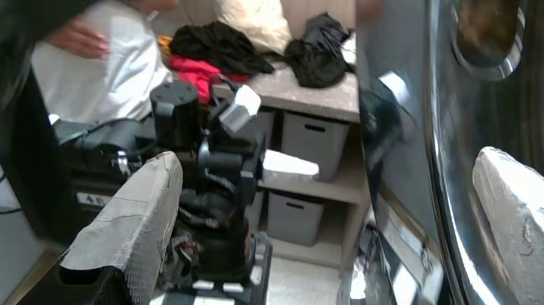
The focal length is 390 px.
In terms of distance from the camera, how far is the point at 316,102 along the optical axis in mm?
1307

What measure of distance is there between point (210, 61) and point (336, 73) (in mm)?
439

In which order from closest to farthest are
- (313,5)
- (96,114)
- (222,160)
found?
(222,160), (96,114), (313,5)

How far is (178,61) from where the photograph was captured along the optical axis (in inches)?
52.51

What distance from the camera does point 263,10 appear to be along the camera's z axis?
146.2 cm

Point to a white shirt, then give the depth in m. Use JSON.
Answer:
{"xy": [87, 73], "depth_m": 1.028}

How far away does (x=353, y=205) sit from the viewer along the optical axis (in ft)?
5.67

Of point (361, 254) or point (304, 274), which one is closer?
point (361, 254)

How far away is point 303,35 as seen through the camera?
5.146 ft

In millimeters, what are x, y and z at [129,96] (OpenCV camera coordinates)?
(-378, -150, 1103)

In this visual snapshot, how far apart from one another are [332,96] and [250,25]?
15.64 inches

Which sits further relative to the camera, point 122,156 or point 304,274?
point 304,274

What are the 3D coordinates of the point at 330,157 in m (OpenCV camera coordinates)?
(0.223, 0.019, 1.505)

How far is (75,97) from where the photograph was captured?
1.03 m

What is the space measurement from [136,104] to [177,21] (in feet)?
2.27

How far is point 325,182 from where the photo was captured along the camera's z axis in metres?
1.58

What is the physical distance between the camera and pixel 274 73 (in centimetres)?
141.3

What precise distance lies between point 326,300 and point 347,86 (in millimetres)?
941
